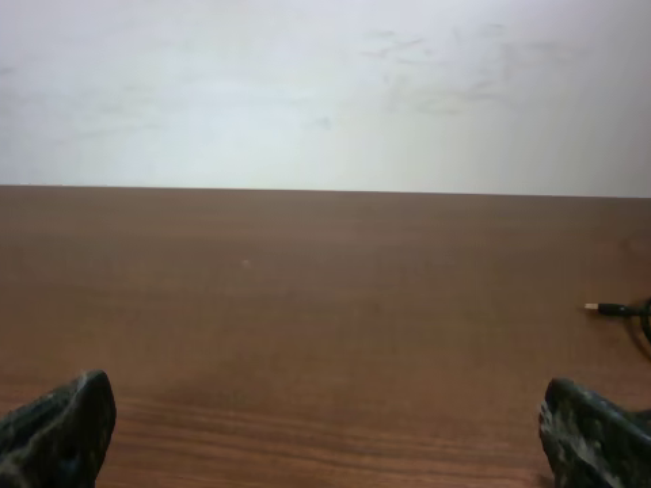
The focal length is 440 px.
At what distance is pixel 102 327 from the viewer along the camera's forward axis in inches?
15.31

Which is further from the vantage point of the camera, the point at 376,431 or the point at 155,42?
the point at 155,42

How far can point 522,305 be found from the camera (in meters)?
0.39

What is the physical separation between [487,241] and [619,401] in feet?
0.75

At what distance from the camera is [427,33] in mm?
519

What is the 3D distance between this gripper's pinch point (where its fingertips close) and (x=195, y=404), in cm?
24.7

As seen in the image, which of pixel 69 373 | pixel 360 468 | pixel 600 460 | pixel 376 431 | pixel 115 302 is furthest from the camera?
pixel 115 302

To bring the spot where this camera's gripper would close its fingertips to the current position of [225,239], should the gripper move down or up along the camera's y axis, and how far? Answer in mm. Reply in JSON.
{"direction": "up", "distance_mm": 40}

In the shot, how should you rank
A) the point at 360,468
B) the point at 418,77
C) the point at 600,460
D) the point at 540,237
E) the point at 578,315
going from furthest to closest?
the point at 418,77
the point at 540,237
the point at 578,315
the point at 360,468
the point at 600,460

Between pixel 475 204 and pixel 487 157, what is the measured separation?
64 millimetres

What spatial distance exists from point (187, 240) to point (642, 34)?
573 millimetres

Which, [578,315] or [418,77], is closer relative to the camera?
[578,315]

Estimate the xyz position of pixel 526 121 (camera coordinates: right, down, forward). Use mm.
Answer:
(256, -156, 553)

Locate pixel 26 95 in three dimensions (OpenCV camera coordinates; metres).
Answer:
(-0.425, -0.211, 0.625)

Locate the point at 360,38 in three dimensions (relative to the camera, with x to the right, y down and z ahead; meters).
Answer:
(0.042, -0.250, 0.532)

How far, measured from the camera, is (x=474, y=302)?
39.9 cm

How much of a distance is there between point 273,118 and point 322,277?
261mm

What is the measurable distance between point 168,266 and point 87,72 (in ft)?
1.06

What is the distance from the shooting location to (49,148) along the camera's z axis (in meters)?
0.66

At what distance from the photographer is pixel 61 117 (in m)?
0.63

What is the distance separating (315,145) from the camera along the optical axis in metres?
0.60

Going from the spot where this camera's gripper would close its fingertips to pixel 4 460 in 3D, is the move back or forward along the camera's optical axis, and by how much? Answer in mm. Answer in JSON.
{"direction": "back", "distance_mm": 31}

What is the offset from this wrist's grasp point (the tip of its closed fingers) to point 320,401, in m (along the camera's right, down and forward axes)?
(-0.004, 0.076, 0.214)

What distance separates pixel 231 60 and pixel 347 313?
0.37 metres

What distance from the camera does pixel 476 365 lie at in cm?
33.2

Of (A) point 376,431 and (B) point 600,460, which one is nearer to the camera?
(B) point 600,460

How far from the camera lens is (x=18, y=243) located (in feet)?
1.75
